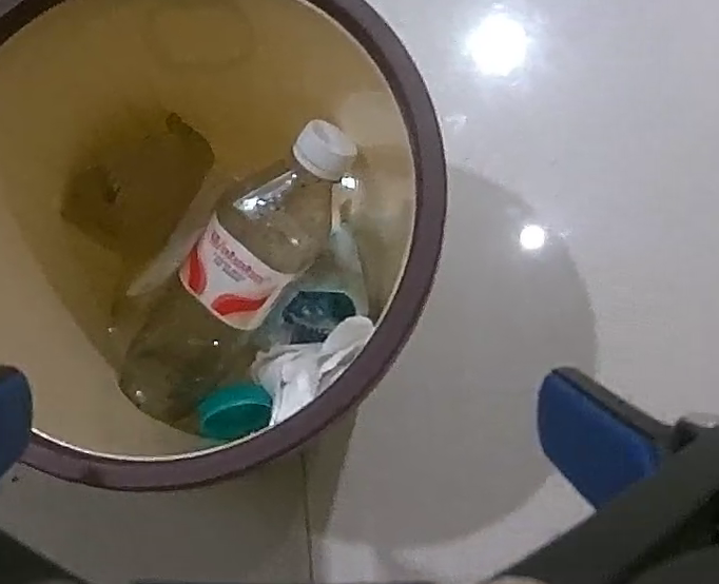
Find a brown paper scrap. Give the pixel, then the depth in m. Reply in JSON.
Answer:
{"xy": [133, 183], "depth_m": 0.455}

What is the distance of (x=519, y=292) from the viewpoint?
0.561 m

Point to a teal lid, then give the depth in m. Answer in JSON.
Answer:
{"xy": [235, 412], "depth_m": 0.509}

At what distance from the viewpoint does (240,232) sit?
1.422 feet

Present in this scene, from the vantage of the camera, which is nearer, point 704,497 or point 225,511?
point 704,497

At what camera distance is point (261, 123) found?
447mm

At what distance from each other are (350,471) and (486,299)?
0.155 m

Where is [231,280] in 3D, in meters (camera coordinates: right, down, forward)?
(-0.072, -0.006, 0.441)

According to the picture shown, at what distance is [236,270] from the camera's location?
0.437 m

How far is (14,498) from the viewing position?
538 mm

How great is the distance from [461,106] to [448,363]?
0.197 meters

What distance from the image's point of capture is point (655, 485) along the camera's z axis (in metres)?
0.082

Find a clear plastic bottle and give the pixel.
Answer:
[249,257]

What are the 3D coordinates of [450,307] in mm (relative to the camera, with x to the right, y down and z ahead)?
(65, 12, 561)

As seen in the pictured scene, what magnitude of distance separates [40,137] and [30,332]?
0.109m

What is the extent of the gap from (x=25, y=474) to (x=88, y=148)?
0.863ft

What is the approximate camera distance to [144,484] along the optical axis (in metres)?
0.284

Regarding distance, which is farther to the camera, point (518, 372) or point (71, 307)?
point (518, 372)

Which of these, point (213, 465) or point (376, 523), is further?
point (376, 523)

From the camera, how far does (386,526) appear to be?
0.530 metres
